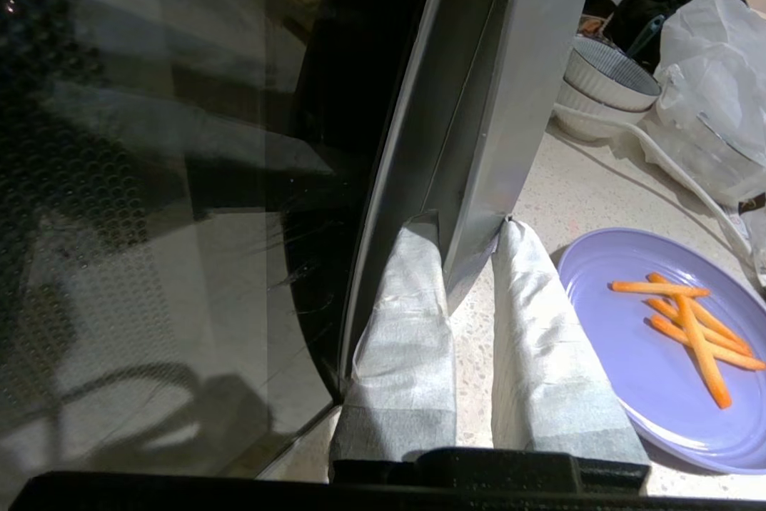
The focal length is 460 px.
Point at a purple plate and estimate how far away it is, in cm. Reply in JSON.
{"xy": [684, 396], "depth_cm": 30.8}
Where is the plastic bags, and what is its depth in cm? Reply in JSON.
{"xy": [748, 103], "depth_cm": 41.7}
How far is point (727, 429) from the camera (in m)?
0.300
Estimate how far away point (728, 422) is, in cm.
30.4
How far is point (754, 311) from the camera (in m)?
0.364
